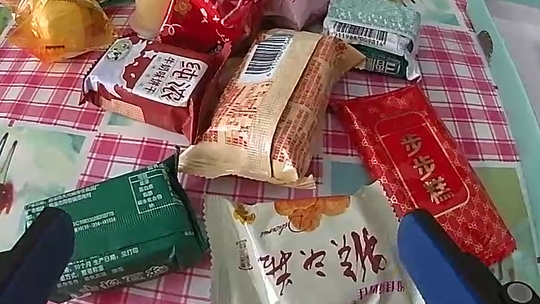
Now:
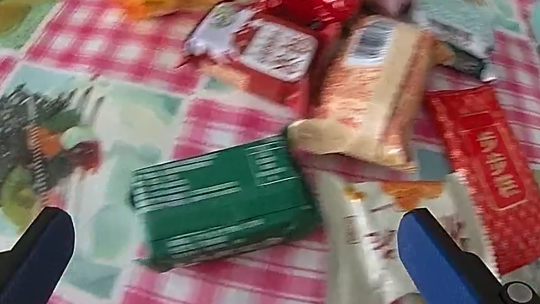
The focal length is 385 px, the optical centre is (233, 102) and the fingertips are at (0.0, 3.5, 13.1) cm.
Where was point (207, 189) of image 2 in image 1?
[88, 219]
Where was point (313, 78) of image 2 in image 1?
[204, 102]
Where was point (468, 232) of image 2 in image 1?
[381, 248]
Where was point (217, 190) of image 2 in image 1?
[98, 220]
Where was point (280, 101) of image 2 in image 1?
[176, 128]
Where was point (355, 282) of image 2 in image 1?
out of view
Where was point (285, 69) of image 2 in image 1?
[173, 95]
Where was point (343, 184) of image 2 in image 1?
[234, 207]
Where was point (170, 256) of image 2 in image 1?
[56, 285]
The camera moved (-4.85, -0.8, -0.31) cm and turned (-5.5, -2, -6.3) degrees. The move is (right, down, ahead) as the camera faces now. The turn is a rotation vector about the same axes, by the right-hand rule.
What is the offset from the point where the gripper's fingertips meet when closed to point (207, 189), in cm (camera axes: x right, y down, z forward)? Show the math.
Match in image 1: (88, 219)
Lens distortion: too large to triangulate
Depth ≈ 15.5 cm
Right of the camera = (x - centre x) * depth / focal length = (207 - 233) * 15.5 / 385 = -1.0 cm
Down from the camera = (y - centre y) * depth / focal length = (189 - 102) * 15.5 / 385 = 3.5 cm
Offset = (right, down, depth) - fingertips = (-1.0, 3.5, 15.5) - (0.0, 3.5, 13.1) = (-1.0, 0.0, 2.4) cm
If I closed now, would that point be between the fingertips? no
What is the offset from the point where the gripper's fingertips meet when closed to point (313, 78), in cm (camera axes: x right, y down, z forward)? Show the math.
Match in image 1: (204, 102)
Lens distortion: small
With the camera's turn undone = (204, 102) rotated by (5.5, 2, 6.3) degrees = (220, 63)
Shift in x = 220 - 313 = -93 px
Pixels from centre = 220 - 233 = -13 px
Depth = (focal length * move right - pixels from centre * move ahead) / shift = (385 * (-4.85) - (-13) * (-0.31)) / (-93) = (-1867.25 - 4.03) / (-93) = -1871.28 / (-93) = 20.1 cm
Right of the camera = (x - centre x) * depth / focal length = (313 - 233) * 20.1 / 385 = 4.2 cm
Down from the camera = (y - centre y) * depth / focal length = (78 - 102) * 20.1 / 385 = -1.3 cm
Offset = (right, down, depth) - fingertips = (4.2, -1.3, 20.1) - (0.0, 3.5, 13.1) = (4.2, -4.8, 7.0) cm
If I closed now, would that point be between the fingertips? no
